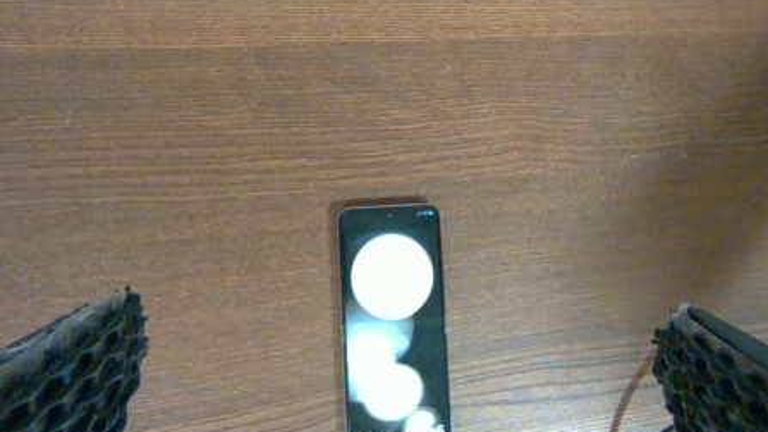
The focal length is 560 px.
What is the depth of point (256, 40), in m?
0.393
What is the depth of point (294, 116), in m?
0.390
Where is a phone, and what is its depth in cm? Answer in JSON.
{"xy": [390, 248], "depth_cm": 38.3}
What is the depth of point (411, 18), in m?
0.421
